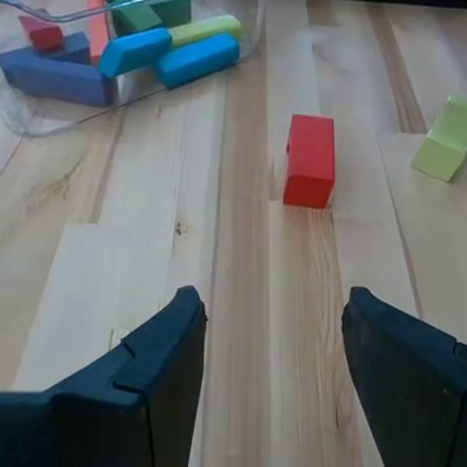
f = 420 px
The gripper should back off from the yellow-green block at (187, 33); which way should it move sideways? Right
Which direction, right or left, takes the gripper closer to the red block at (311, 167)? Right
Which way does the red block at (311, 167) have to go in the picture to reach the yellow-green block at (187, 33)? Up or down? Up
